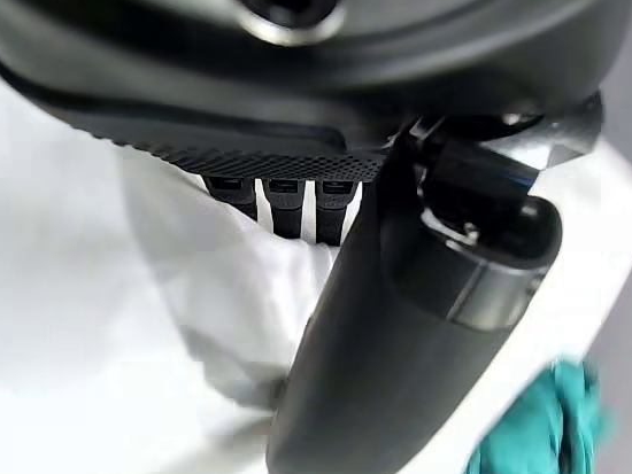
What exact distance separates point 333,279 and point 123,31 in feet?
0.176

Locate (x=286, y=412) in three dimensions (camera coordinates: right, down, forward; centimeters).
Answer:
(-0.8, 4.6, 9.1)

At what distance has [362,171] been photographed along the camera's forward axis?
3.51 inches

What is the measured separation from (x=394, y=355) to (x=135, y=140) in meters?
0.063

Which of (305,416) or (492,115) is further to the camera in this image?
(305,416)

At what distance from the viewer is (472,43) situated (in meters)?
0.047

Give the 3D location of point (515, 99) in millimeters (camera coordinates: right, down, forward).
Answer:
(31, -21, 54)

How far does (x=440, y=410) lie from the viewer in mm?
69

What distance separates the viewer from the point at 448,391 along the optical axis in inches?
2.60

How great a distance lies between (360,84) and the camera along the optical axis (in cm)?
5.2

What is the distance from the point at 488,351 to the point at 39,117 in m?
0.166

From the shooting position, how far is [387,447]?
75 millimetres

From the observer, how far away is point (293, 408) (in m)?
0.087

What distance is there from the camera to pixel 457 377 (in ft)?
0.210

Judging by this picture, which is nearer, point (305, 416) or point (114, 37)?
point (114, 37)

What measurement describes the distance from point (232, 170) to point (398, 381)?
6.5 cm

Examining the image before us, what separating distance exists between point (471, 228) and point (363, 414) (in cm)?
4.4

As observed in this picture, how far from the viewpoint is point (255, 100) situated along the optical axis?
0.180 feet

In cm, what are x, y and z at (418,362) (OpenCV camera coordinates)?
(1.9, 2.3, 6.2)

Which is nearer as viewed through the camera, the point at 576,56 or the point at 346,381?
the point at 576,56
